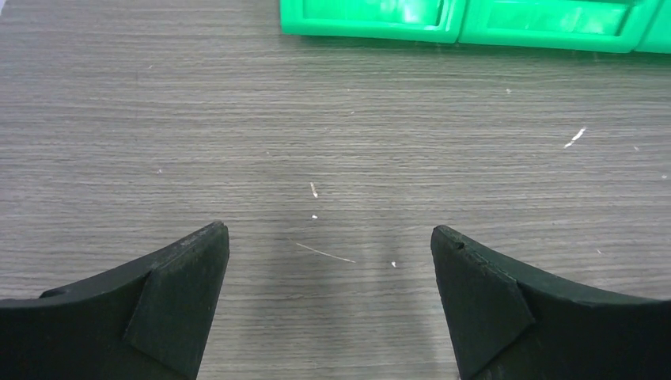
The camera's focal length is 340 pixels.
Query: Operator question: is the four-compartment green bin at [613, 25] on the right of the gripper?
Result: yes
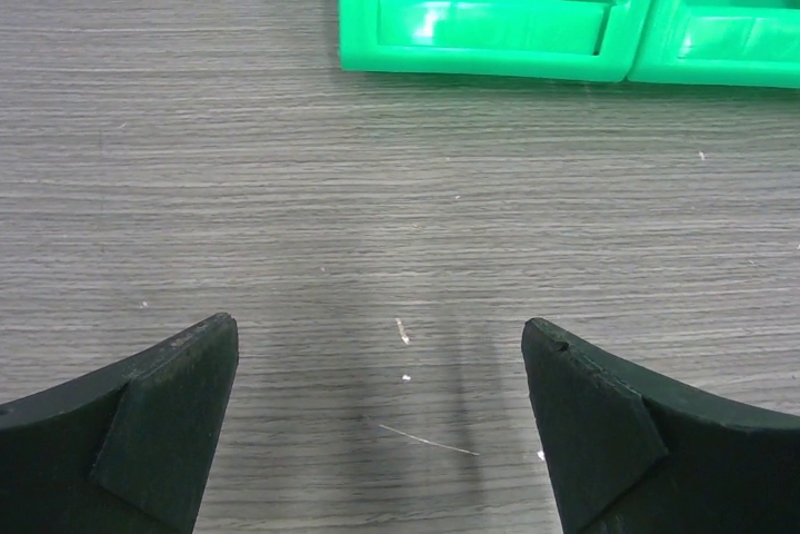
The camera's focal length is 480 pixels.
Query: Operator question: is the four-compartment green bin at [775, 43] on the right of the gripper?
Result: yes
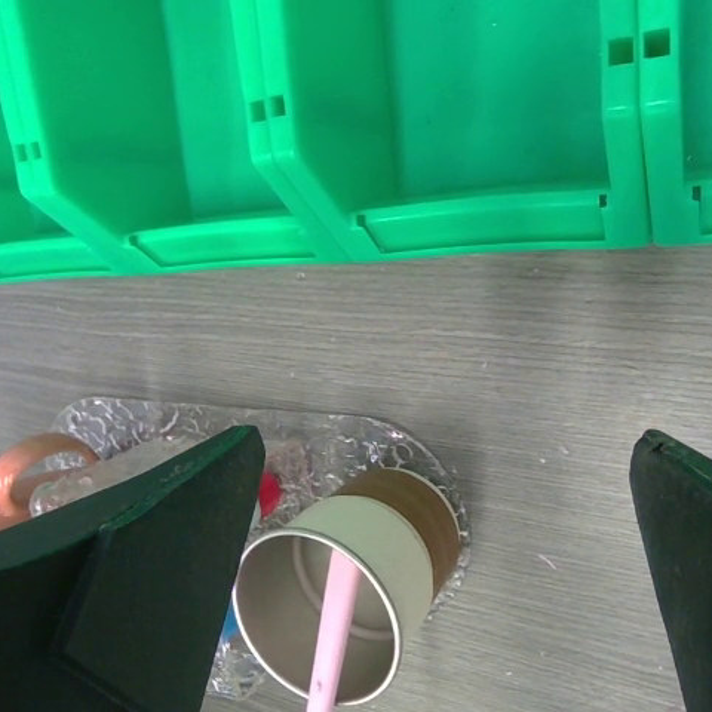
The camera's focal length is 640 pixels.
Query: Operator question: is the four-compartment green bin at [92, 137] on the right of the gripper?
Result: no
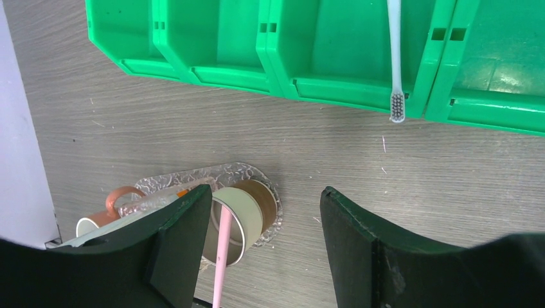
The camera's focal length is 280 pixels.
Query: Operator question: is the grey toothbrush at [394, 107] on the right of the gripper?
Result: yes
